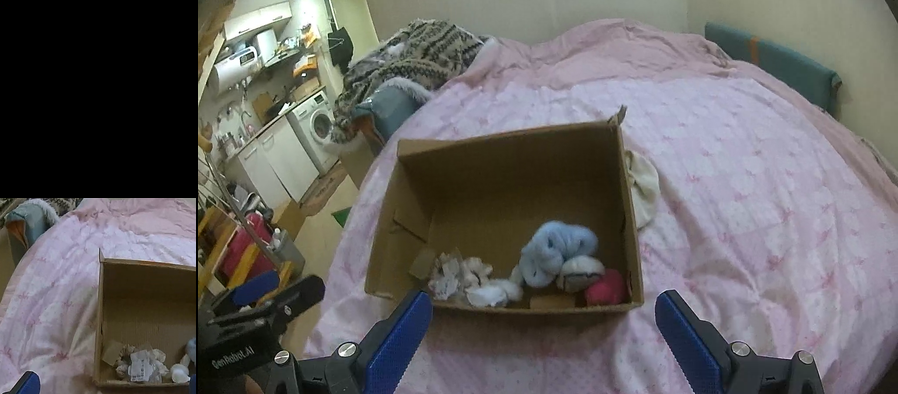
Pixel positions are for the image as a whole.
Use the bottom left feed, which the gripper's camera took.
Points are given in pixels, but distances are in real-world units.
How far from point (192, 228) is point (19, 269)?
1141 mm

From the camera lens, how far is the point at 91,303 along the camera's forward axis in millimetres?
427

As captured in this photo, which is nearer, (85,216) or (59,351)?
(59,351)

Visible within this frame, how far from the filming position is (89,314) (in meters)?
0.400

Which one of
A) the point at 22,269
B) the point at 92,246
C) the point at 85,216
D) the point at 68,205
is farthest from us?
the point at 85,216

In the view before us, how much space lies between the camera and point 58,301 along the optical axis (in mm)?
420

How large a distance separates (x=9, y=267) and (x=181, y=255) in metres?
0.726

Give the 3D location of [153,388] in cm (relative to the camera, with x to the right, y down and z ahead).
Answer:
(9.1, 15.2, 26.5)

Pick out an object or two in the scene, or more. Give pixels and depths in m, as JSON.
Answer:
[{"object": "crumpled patterned cloth", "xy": [122, 369], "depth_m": 0.280}, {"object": "open cardboard box", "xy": [176, 286], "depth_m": 0.323}]

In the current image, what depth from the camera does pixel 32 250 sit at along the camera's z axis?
514 millimetres

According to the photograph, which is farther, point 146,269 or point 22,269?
point 22,269

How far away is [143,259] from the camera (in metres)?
0.648

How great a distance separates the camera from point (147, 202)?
53.13 inches

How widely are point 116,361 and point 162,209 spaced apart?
4.609ft

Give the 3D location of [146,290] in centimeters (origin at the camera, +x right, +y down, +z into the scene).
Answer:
(9.2, -1.1, 34.5)

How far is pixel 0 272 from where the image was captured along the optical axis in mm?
771

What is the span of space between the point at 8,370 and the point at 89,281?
29.9 cm

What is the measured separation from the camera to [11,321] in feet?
1.152
